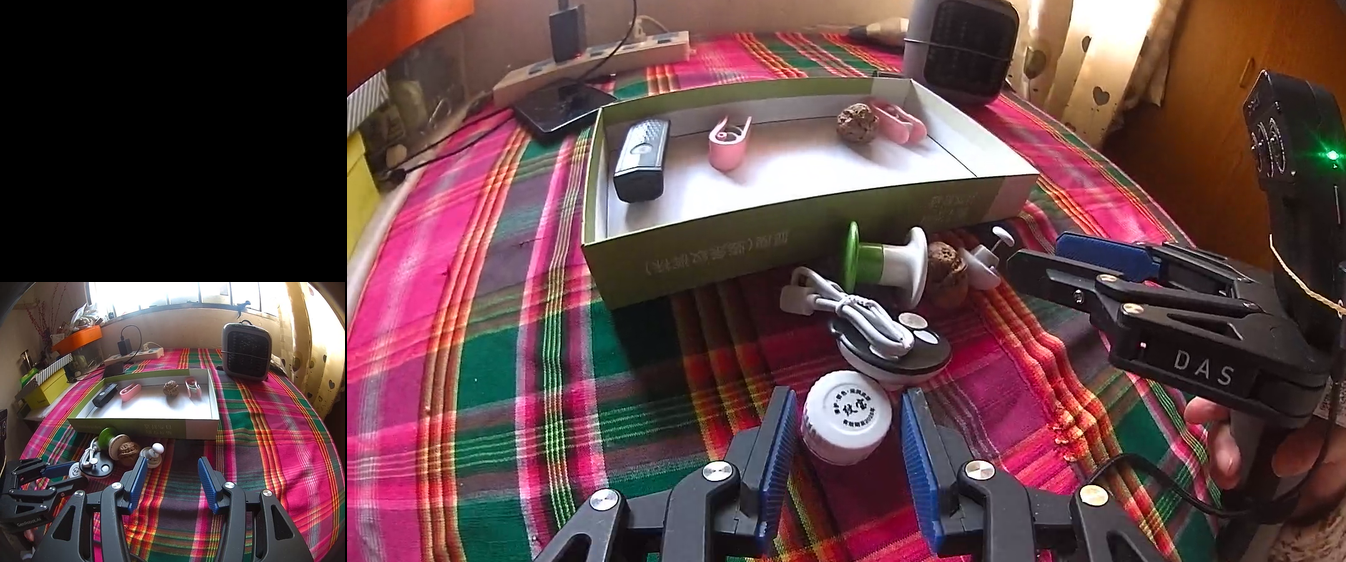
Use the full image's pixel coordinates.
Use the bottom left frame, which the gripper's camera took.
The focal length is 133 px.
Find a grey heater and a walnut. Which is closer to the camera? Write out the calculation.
Grey heater: at (247, 351), depth ≈ 21.6 cm
Walnut: at (128, 451), depth ≈ 14.2 cm
Compare the depths: 14.2 < 21.6
Answer: walnut
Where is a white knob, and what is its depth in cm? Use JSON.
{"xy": [154, 452], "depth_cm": 13.7}
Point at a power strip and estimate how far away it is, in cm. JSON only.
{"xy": [137, 357], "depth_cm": 43.8}
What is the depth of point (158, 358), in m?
0.434
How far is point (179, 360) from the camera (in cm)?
39.1
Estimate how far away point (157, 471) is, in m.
0.144
